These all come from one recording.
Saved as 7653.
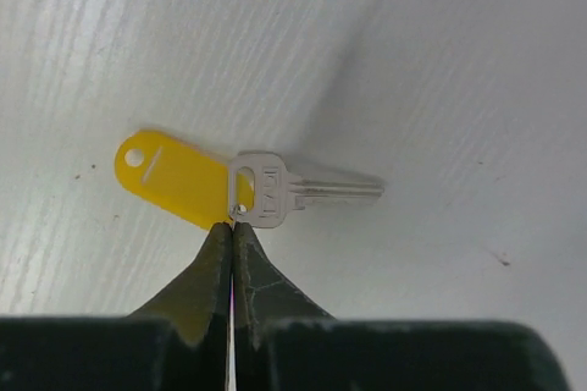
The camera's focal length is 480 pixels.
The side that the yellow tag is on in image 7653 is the left.
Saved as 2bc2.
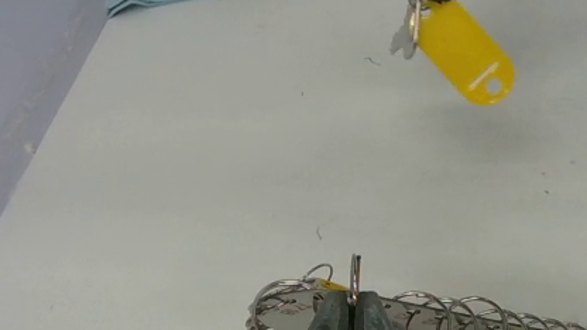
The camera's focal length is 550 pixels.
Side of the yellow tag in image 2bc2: right.
